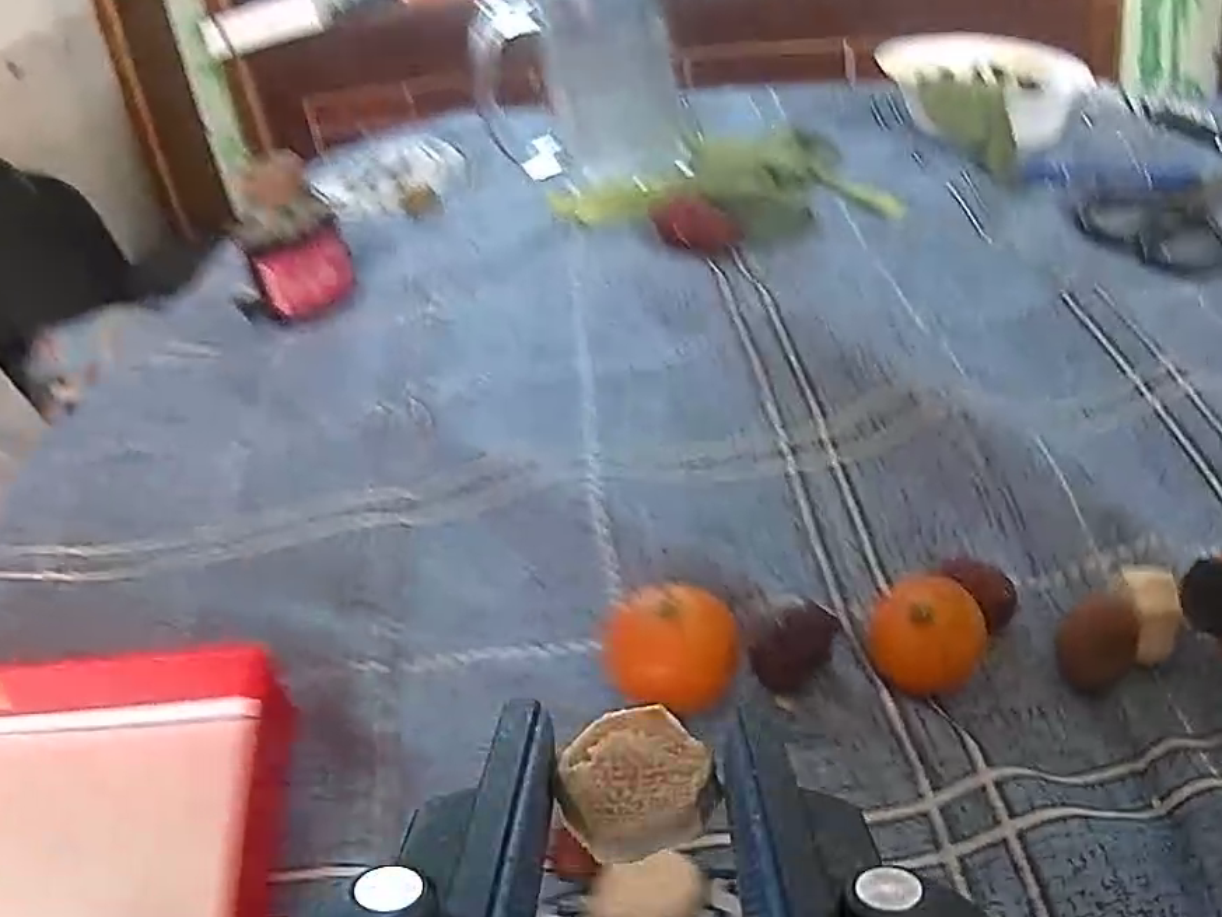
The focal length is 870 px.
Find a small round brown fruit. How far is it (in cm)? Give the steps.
Location: (790, 644)
Edges: (760, 680), (826, 610)
Size in pixels = sqrt((826 - 760)**2 + (680 - 610)**2) = 96 px
Actual size ~ 2.6 cm
Distance from the camera = focal length * actual size / size in pixels = 870 * 2.6 / 96 = 23.6 cm
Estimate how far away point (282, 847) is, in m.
0.209
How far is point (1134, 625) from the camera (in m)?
0.205
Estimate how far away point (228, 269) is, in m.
0.511
